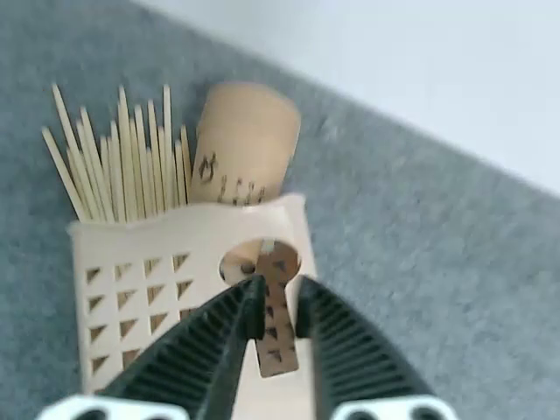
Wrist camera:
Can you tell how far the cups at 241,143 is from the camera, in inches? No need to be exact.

11 inches.

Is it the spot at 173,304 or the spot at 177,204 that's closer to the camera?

The spot at 173,304.

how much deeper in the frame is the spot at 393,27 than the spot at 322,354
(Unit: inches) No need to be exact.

9 inches.

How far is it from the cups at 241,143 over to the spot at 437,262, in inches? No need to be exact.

8 inches.

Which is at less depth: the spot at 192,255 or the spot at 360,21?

The spot at 192,255.

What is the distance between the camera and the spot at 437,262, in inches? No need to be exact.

13 inches.

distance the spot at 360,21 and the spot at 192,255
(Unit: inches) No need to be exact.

9 inches.

